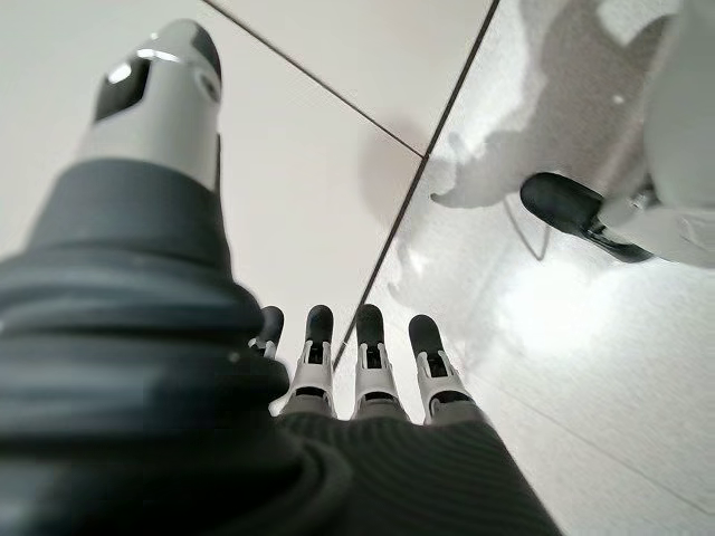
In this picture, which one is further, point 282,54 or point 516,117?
point 516,117

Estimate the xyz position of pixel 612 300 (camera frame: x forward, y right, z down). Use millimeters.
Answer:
(499, 429, 42)

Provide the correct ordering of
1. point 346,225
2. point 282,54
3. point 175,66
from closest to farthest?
point 175,66, point 282,54, point 346,225

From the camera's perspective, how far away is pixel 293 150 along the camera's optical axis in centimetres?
30.7

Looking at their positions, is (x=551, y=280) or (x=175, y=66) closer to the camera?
(x=175, y=66)

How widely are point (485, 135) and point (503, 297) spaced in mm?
279

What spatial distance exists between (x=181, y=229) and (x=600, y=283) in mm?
627

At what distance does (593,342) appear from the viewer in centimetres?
51.6

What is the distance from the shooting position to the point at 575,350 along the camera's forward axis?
20.83 inches

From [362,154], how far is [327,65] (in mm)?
125

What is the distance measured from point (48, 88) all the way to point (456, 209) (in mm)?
575

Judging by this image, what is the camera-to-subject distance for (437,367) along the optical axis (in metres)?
0.11

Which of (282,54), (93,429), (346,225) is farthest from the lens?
(346,225)

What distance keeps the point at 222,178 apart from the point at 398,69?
0.801 ft

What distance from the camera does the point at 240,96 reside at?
0.785 ft

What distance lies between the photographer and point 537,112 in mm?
523

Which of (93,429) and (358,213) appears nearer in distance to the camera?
(93,429)

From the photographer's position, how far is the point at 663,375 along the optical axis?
474 millimetres

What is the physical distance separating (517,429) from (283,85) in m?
0.65

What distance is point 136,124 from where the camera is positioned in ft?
0.21

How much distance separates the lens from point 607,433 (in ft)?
1.69

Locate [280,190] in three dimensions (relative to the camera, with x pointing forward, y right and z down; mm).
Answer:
(321, -46, -80)

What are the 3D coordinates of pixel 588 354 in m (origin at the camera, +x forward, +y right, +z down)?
(0.521, 0.409, 0.128)
